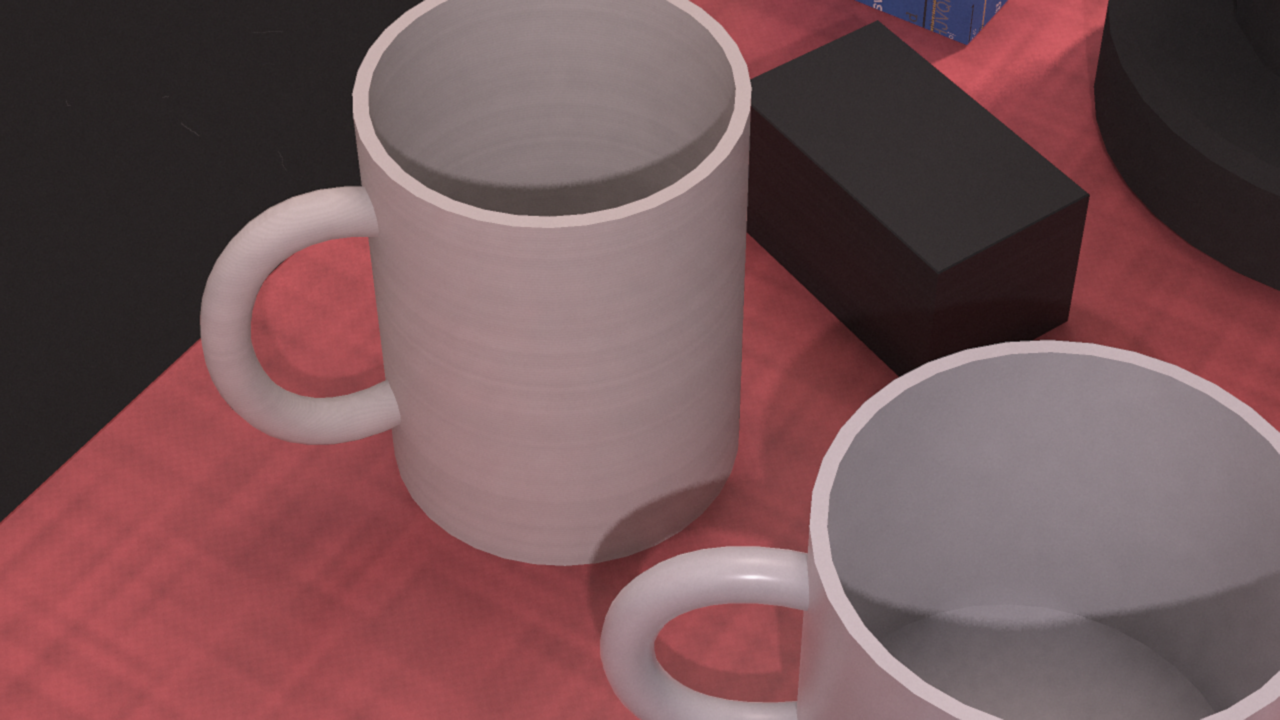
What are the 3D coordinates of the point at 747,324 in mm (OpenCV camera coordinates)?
(25, -8, 559)

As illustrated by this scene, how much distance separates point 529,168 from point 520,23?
40mm

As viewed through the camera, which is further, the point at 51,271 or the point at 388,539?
the point at 51,271

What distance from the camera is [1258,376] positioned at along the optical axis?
54.6cm

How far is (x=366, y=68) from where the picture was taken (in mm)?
470

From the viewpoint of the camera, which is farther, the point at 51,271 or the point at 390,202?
the point at 51,271

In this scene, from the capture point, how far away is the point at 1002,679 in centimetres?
48.5

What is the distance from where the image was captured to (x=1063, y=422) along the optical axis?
0.456 metres

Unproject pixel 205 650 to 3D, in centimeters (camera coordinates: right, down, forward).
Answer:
(-8.9, 6.0, 49.6)

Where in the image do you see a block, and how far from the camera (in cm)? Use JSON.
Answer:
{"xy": [908, 203], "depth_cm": 52.7}

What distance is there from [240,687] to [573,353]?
0.327 ft

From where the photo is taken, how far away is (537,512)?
498 mm

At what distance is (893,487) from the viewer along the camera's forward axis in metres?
0.456

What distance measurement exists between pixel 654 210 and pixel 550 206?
0.095 meters

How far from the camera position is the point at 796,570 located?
421mm

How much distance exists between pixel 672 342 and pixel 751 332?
0.286 feet

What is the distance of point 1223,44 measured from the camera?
572mm

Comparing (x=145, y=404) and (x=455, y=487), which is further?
(x=145, y=404)
